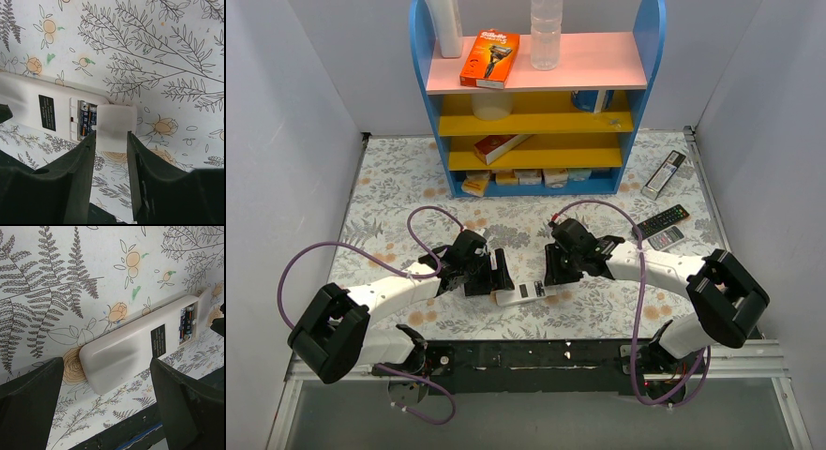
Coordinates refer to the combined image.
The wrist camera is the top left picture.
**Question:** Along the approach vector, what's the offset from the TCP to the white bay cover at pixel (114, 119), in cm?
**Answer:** Approximately 1.6 centimetres.

